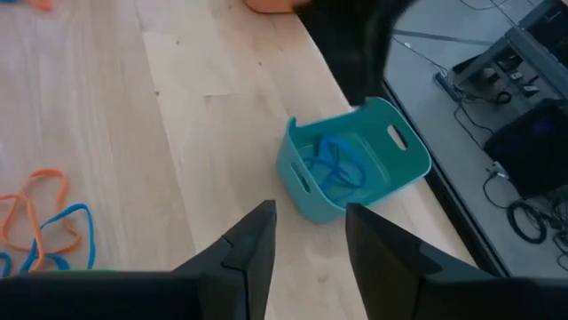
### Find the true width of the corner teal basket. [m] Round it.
approximately 0.10 meters

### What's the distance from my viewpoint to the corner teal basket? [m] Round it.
approximately 0.34 meters

